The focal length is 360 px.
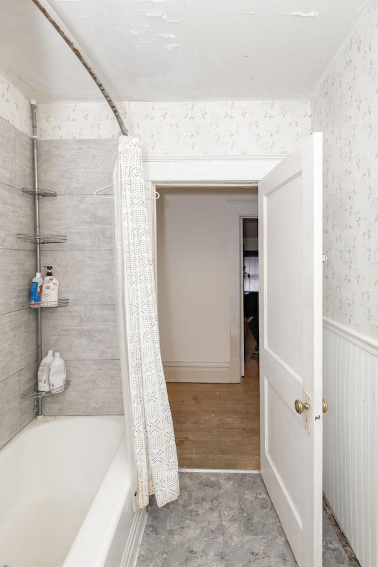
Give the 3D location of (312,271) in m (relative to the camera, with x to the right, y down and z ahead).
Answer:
(0.48, -0.05, 1.39)

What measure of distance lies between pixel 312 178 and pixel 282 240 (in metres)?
0.45

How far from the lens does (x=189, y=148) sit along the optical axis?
7.18ft

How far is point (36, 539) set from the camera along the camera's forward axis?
5.70 ft

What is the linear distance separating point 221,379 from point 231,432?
1.21 meters

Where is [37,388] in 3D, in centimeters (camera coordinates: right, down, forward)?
(-93, 65, 221)

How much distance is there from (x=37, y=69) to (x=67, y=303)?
4.12 feet

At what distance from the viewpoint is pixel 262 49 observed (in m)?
1.68

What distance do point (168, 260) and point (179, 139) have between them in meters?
2.04

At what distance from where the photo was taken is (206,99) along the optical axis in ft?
7.09

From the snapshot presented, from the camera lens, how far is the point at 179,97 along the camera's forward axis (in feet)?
6.98

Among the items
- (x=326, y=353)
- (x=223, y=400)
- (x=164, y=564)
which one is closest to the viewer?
(x=164, y=564)

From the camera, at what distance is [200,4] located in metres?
1.37

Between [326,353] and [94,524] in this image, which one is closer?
[94,524]

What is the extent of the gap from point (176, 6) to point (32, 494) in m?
2.44

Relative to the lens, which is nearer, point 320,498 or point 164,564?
point 320,498

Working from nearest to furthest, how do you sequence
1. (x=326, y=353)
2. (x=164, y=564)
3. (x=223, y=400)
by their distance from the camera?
(x=164, y=564) → (x=326, y=353) → (x=223, y=400)

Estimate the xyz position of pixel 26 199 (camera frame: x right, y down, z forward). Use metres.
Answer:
(-0.94, -0.49, 2.08)

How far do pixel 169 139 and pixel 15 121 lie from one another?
2.82 feet

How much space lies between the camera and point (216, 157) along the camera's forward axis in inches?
85.9

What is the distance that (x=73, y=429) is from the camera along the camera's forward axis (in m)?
2.20

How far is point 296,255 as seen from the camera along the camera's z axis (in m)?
1.57

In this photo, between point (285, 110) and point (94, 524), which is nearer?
point (94, 524)
